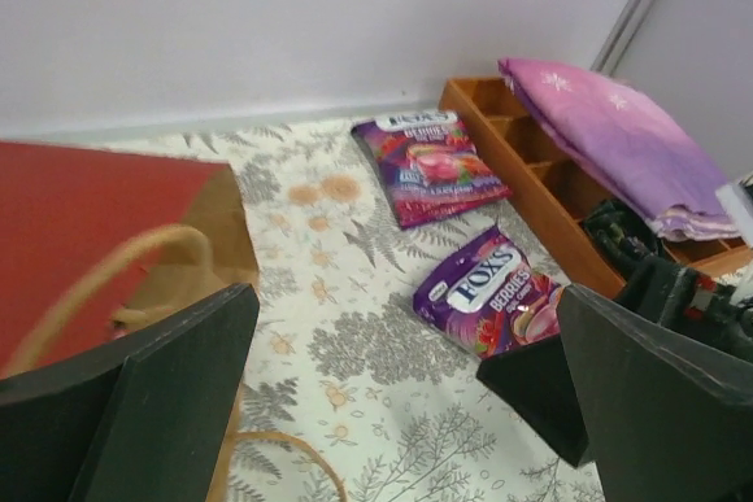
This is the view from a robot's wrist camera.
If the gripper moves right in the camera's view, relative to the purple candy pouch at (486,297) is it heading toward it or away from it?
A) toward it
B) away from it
A
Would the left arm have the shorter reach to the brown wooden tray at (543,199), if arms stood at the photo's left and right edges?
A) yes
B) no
B
